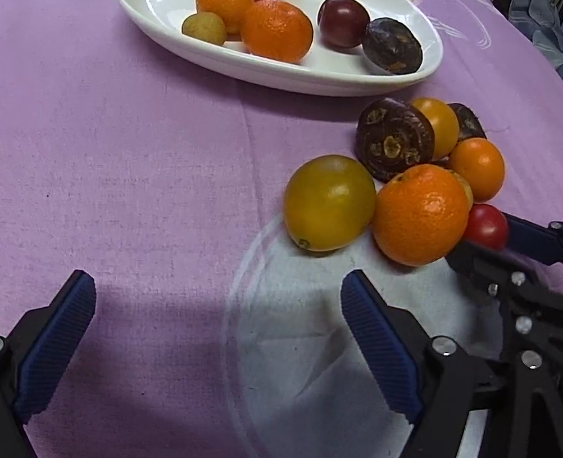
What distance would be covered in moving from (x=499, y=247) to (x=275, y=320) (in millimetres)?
119

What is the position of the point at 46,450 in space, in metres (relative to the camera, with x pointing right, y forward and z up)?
(-0.078, 0.086, -0.086)

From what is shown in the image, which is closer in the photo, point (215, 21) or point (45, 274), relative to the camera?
point (45, 274)

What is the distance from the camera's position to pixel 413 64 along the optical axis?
7.74 inches

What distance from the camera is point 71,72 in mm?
169

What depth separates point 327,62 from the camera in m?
0.21

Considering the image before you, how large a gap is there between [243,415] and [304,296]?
0.05m

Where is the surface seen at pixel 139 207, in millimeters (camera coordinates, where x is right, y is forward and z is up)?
(-61, 141, 9)

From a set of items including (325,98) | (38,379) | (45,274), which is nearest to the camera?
(38,379)

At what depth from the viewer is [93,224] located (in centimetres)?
13.2

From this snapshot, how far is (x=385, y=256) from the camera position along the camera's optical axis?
0.16 m

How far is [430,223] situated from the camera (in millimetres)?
128

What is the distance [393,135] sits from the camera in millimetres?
161

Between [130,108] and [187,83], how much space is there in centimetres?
3.9

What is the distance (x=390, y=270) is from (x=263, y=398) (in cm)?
8.0

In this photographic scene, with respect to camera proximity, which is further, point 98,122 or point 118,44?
point 118,44

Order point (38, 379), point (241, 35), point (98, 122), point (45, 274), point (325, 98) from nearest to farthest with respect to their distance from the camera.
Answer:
point (38, 379), point (45, 274), point (98, 122), point (241, 35), point (325, 98)

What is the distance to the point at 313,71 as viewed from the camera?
0.15 meters

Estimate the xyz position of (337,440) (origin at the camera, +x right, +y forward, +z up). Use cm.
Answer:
(2.5, 11.5, -8.1)

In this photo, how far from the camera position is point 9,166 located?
0.431ft

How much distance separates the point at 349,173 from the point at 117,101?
0.13 m

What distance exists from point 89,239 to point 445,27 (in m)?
0.40
